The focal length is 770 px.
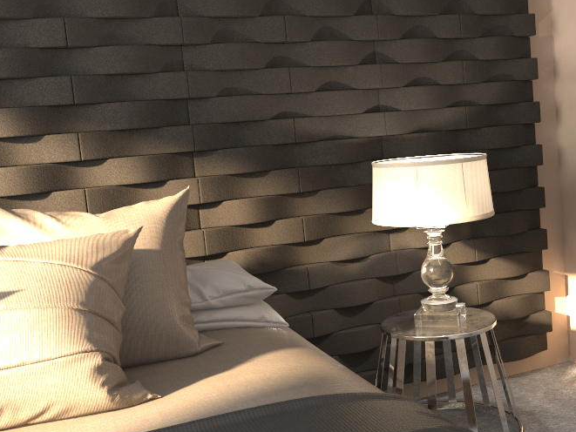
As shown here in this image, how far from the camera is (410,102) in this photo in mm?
3223

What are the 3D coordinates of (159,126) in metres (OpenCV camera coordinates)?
(-0.47, -0.33, 2.91)

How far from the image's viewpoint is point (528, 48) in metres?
3.43

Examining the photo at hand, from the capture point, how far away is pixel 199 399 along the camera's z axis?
74.0 inches

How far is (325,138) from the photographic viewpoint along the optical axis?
10.3 feet

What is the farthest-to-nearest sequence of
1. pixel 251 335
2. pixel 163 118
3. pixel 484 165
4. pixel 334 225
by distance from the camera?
pixel 334 225 > pixel 163 118 > pixel 484 165 > pixel 251 335

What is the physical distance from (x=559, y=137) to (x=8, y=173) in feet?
7.86

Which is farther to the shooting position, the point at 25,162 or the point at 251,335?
the point at 25,162

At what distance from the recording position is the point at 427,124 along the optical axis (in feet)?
10.8

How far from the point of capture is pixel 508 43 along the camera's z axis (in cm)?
335

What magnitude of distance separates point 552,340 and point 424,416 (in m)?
2.23

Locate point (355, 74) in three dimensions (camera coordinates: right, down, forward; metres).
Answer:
(0.28, -0.58, 3.15)

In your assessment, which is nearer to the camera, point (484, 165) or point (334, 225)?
point (484, 165)

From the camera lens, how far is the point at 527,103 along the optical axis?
3.41m

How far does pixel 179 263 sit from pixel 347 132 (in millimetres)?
1104

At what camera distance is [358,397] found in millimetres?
1753

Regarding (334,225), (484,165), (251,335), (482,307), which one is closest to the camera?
(251,335)

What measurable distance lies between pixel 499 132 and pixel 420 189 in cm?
91

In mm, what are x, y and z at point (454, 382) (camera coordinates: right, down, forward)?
(707, 713, 3214)

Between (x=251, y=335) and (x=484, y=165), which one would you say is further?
(x=484, y=165)

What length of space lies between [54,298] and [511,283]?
2253mm

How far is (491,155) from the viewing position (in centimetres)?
339

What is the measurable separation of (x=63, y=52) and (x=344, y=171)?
1148 mm
